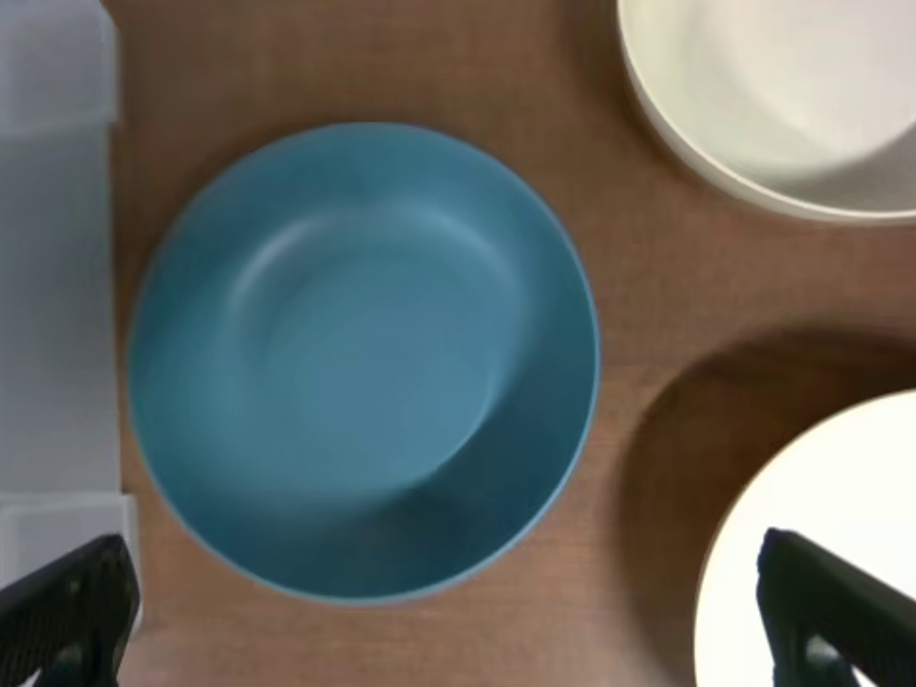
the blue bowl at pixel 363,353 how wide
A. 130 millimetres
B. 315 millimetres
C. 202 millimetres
C.
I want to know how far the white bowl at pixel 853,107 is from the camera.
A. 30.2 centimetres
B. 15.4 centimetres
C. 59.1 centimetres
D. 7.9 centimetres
A.
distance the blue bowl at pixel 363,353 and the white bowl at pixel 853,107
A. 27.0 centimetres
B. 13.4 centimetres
A.
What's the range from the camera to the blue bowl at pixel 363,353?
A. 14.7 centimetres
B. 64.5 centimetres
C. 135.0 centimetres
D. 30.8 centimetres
D.
